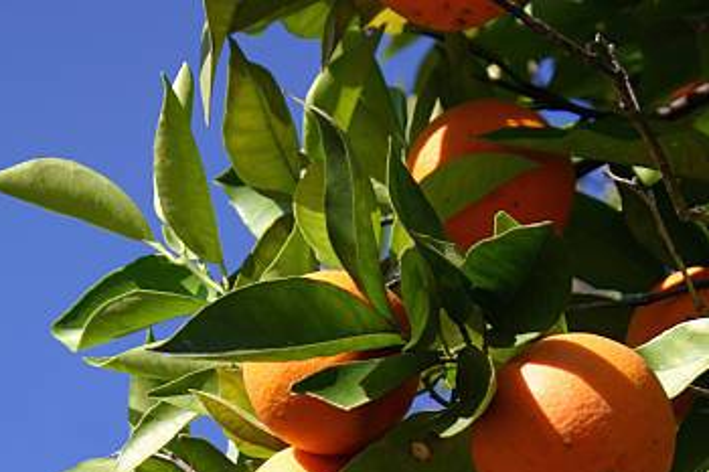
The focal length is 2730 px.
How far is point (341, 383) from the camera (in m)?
0.943
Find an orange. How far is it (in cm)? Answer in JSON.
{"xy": [576, 438], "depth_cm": 92.5}
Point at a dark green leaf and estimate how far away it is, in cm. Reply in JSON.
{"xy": [282, 325], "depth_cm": 94.6}
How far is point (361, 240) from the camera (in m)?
0.957
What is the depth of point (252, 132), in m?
1.174
